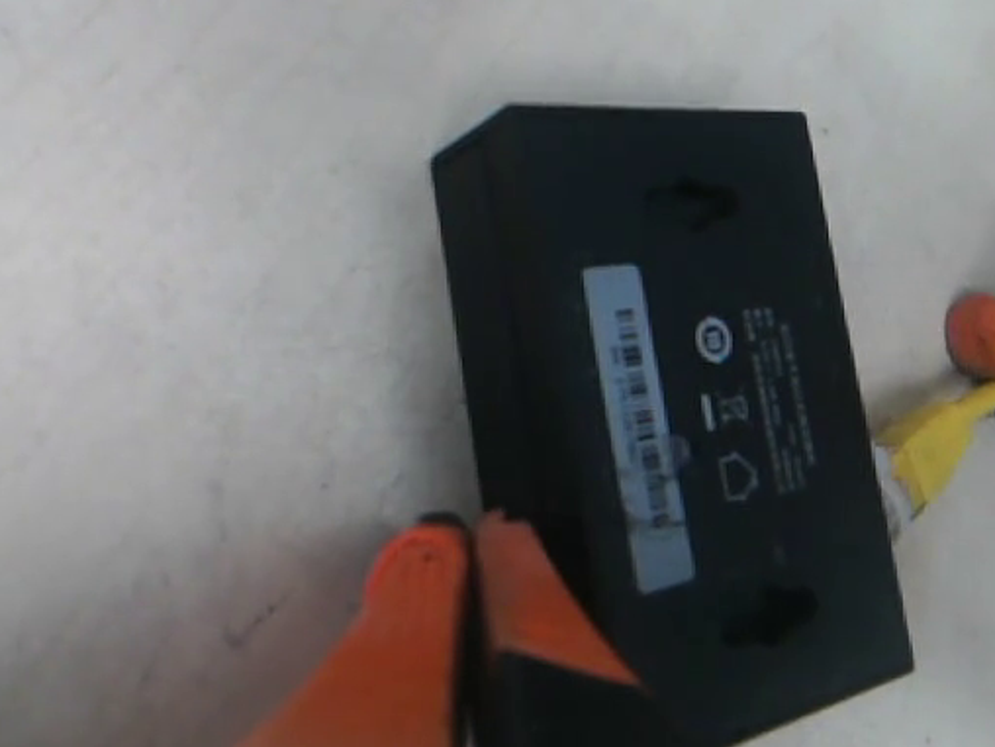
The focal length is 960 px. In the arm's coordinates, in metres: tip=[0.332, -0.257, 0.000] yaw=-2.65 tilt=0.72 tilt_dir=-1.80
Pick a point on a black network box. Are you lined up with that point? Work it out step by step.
Black network box: pixel (527, 371)
Spot straight below the gripper: (445, 578)
Gap right in the picture ~ 0.001 m
Gap up in the picture ~ 0.025 m
Picture right, in the arm's axes = (cos(yaw), sin(yaw)) = (cos(-2.65), sin(-2.65)) = (-0.882, -0.472)
Picture up, in the arm's axes = (-sin(yaw), cos(yaw)) = (0.472, -0.882)
Move = gap right * picture right + gap up * picture up = 0.001 * (-0.882, -0.472) + 0.025 * (0.472, -0.882) = (0.011, -0.023) m
New position = tip + move = (0.332, -0.257) + (0.011, -0.023) = (0.343, -0.280) m
Length of the move = sqrt(0.011**2 + (-0.023)**2) = 0.025 m
Lined up (within 0.02 m)? 0.025 >= 0.02, so no
